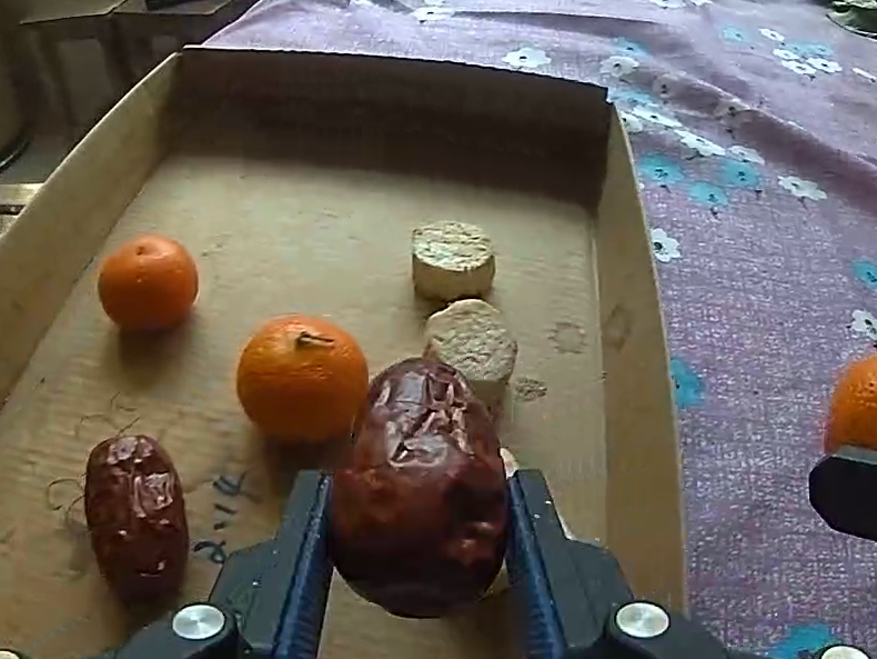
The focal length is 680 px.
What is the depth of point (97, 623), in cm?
14.9
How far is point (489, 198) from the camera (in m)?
0.279
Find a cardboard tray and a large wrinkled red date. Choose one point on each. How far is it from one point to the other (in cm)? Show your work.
Cardboard tray: pixel (627, 273), depth ~ 22.5 cm
Large wrinkled red date: pixel (419, 491), depth ~ 10.2 cm
Gap across the image ~ 8.1 cm
Depth gap = 22.5 - 10.2 = 12.3 cm
Distance = sqrt(gap across the image**2 + depth gap**2) = sqrt(8.1**2 + 12.3**2) = 14.7 cm
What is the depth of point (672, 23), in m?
0.434
